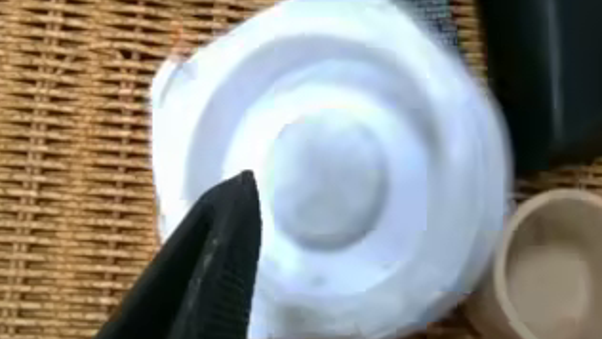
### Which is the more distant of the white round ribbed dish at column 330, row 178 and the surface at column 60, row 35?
surface at column 60, row 35

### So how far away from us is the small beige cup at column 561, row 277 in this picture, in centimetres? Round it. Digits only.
21

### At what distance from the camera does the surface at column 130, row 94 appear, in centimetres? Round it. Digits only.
23

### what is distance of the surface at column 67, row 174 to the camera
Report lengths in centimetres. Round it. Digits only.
22

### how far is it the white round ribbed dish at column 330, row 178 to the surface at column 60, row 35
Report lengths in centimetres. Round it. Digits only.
13

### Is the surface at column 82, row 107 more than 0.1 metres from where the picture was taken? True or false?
true

